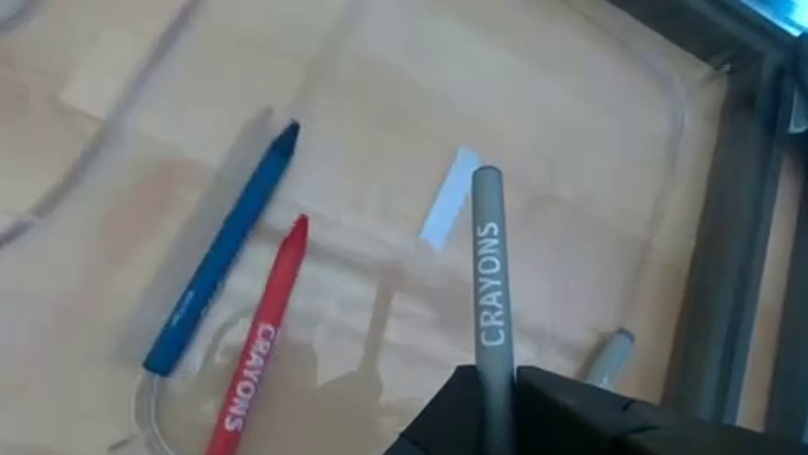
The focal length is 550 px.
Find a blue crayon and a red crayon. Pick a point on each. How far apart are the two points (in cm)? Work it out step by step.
Blue crayon: pixel (223, 248), depth ≈ 16.7 cm
Red crayon: pixel (253, 357), depth ≈ 16.5 cm
Offset across the image ≈ 3.5 cm
Depth offset = 16.7 − 16.5 = 0.2 cm
Straight-line distance = √(offset across the image² + depth offset²) = √(3.5² + 0.2²) = 3.5 cm
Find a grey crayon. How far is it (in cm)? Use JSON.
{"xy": [490, 314], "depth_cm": 10.6}
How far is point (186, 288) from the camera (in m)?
0.165
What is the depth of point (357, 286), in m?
0.182
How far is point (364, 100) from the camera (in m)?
0.192
